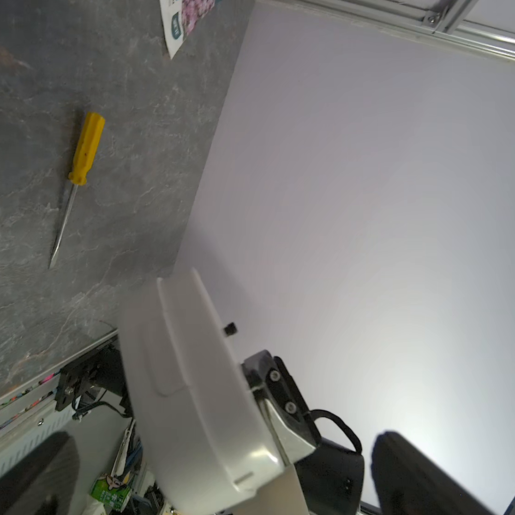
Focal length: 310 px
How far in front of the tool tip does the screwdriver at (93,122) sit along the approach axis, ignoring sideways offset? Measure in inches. 10.7 inches
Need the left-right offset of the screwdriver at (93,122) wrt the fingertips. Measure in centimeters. left by 12.3 centimeters
